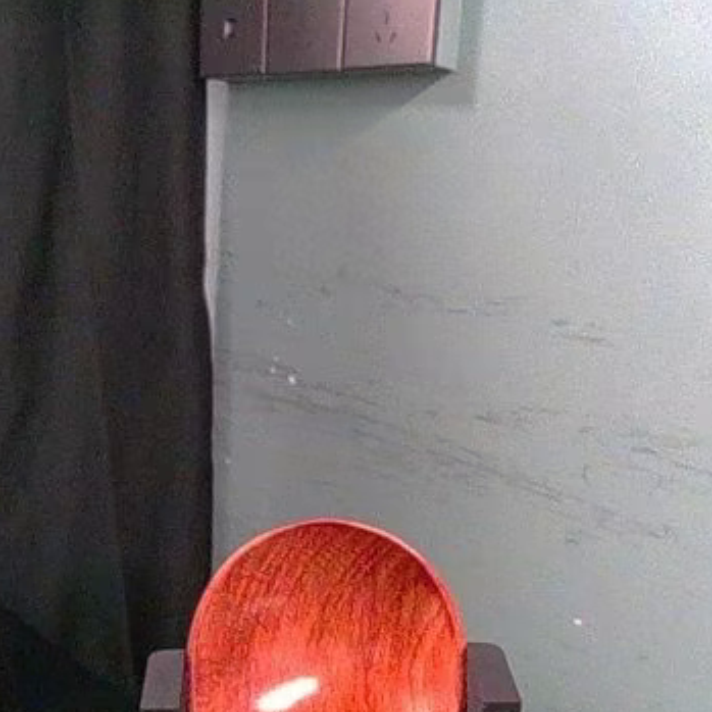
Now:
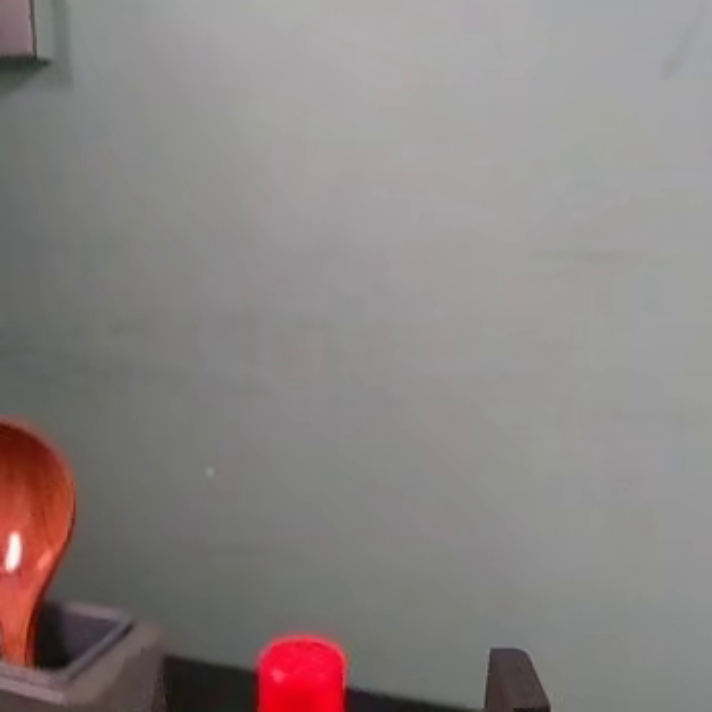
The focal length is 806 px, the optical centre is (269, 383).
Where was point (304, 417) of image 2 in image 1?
out of view
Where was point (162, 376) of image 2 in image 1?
[533, 487]
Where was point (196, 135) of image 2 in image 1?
[641, 182]
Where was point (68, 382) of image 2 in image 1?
[412, 465]
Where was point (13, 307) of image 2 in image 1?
[361, 364]
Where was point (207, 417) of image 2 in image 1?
[587, 554]
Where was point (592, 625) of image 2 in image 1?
out of view
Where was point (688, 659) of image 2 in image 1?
out of view
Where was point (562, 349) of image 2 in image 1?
out of view
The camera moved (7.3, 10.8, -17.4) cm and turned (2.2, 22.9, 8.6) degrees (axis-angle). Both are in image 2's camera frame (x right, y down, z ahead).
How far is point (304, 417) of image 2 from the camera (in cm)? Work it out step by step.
In image 1: out of view, so can't triangulate
Depth ≈ 83.6 cm
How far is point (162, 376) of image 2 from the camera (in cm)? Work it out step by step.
In image 1: (533, 487)
Lens distortion: small
Corrected for the turn = (533, 487) rotated by (-2.2, -22.9, -8.6) degrees = (218, 498)
Parallax in y = 498 - 376 = 122 px
Pixels from centre = 498 - 383 = 115 px
Depth = (focal length × move down - pixels from centre × move ahead) / parallax = (806 × 10.8 - 115 × (-17.4)) / 122 = (8704.8 - (-2001)) / 122 = 10705.8 / 122 = 87.8 cm
